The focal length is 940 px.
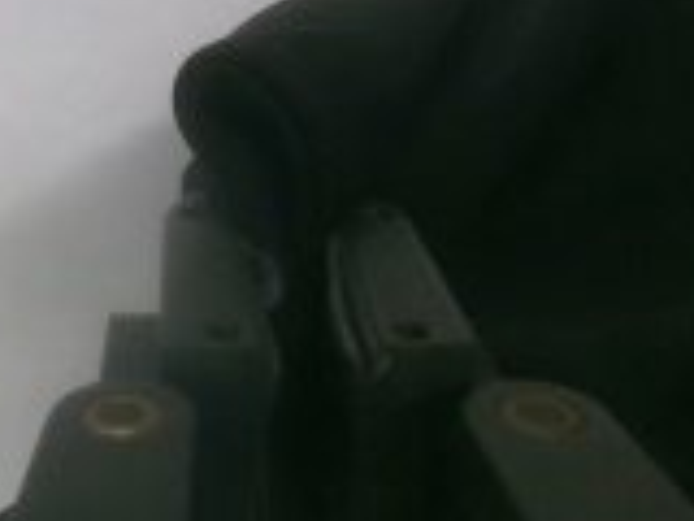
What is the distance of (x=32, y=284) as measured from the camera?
7.73 inches

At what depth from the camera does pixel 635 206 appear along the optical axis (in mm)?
199

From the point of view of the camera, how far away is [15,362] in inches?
7.81

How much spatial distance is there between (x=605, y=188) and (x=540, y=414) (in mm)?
129

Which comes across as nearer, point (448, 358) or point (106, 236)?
point (448, 358)

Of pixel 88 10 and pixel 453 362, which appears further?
pixel 88 10

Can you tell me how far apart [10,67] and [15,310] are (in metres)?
0.05

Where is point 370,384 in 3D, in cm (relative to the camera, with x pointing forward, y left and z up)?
(8.1, -0.2, -1.0)

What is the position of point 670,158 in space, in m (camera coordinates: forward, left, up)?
(0.200, -0.063, 0.021)

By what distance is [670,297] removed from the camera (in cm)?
20.3

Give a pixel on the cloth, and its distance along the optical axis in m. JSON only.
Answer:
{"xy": [661, 145], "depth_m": 0.200}

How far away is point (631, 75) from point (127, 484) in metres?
0.16

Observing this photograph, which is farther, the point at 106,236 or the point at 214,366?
the point at 106,236

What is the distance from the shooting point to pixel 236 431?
82 mm

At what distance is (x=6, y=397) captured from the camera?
19.9 cm

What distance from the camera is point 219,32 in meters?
0.20

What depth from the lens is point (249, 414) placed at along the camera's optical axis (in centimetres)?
8.1
